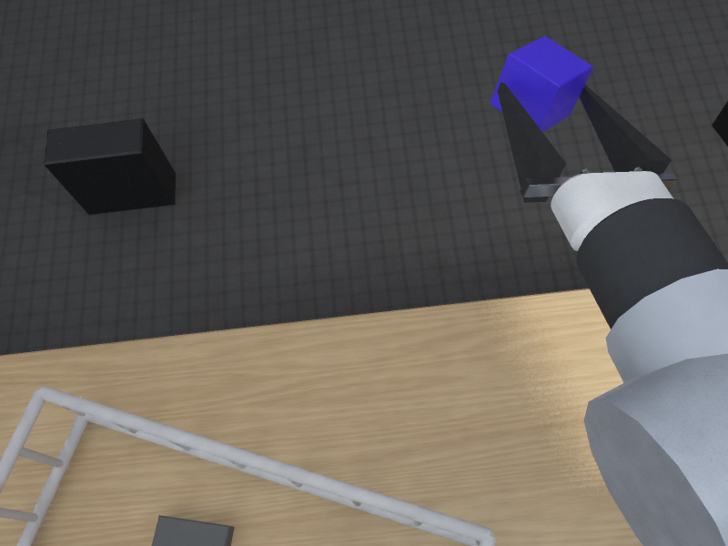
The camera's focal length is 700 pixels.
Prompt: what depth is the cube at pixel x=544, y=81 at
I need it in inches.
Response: 16.9 in

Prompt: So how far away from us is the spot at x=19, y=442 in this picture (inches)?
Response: 20.8 in

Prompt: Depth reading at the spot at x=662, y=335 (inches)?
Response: 12.2 in

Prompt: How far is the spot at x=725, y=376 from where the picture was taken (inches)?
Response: 11.0 in

